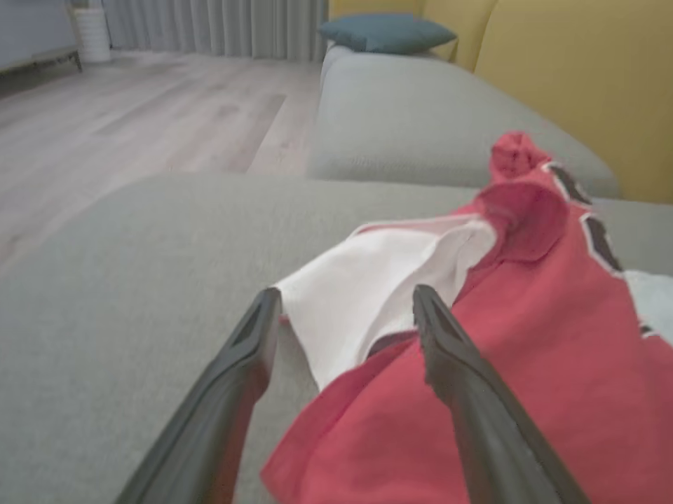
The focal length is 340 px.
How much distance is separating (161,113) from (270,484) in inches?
79.71

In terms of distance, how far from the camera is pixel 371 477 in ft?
0.427

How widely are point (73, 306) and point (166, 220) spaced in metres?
0.115

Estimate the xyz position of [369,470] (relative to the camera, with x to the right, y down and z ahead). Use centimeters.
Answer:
(1.3, 8.7, 13.1)

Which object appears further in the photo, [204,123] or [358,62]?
[204,123]

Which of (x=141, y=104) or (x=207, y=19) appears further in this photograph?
(x=207, y=19)

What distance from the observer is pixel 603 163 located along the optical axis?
63.3cm

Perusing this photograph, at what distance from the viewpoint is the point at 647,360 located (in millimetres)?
152

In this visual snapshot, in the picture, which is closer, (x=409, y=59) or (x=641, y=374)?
(x=641, y=374)

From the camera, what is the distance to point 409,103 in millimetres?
729

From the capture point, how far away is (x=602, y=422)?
13.3cm

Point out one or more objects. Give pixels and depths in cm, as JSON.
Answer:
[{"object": "jersey", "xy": [528, 363], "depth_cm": 14.4}]

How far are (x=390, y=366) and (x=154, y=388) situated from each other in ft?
0.423

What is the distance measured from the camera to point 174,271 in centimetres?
25.9

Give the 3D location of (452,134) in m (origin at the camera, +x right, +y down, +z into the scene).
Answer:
(0.210, -0.212, 0.618)

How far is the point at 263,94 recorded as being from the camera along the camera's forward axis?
2209mm

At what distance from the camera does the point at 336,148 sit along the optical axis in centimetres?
60.4

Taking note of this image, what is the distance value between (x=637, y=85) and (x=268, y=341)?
86.4 cm
